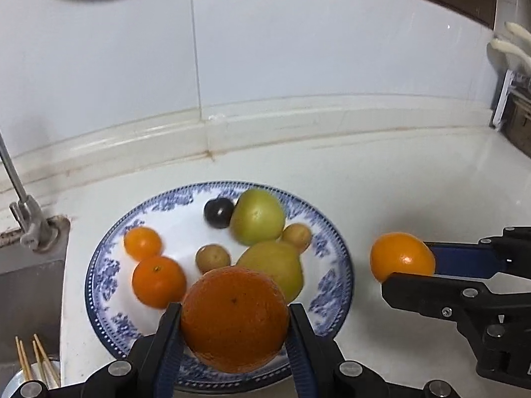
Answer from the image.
If the robot picked up the larger orange seen at <233, 321>, it would carry it to the blue-patterned plate seen at <120, 318> by moving it to the left in the frame.
toward the blue-patterned plate seen at <120, 318>, the camera-relative depth direction for the larger orange seen at <233, 321>: farther
